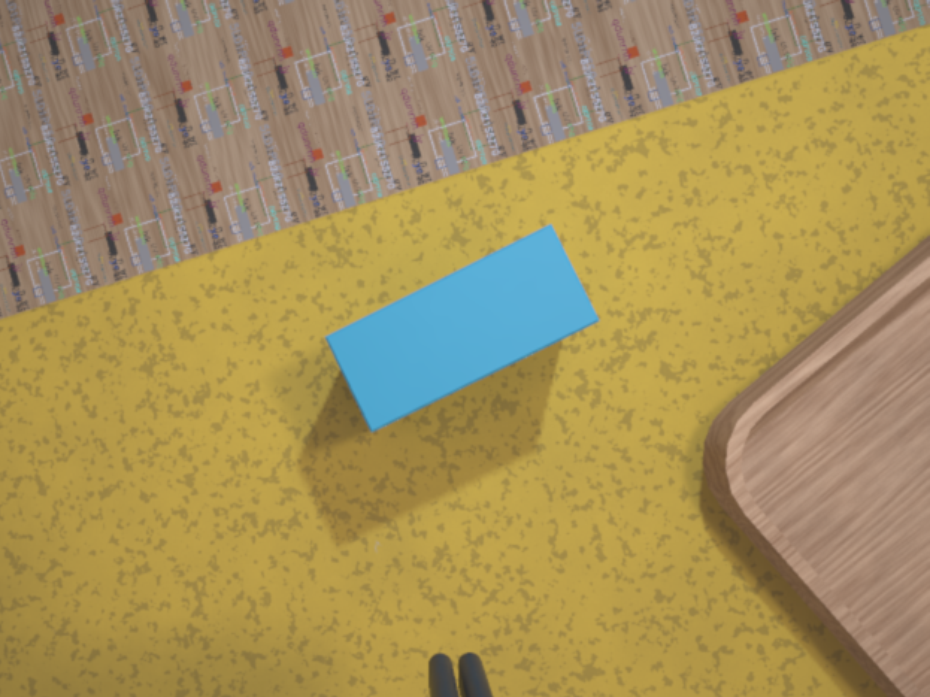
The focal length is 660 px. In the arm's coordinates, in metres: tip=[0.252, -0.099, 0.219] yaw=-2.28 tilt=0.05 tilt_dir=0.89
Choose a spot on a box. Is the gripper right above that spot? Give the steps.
Box: at (462, 329)
Going straight down, the gripper lands at: (443, 527)
Gap right in the picture ≈ 0.008 m
Gap up in the picture ≈ 0.082 m
Picture right, in the arm's axes = (cos(yaw), sin(yaw)) = (cos(-2.28), sin(-2.28)) = (-0.651, -0.759)
Picture up, in the arm's axes = (-sin(yaw), cos(yaw)) = (0.759, -0.651)
Move = gap right × picture right + gap up × picture up = 0.008 × (-0.651, -0.759) + 0.082 × (0.759, -0.651) = (0.057, -0.059) m
Goal = tip + move = (0.252, -0.099) + (0.057, -0.059) = (0.309, -0.158) m
Length of the move = √(0.057² + (-0.059)²) = 0.082 m
Lined up (within 0.02 m)? 0.082 ≥ 0.02, so no
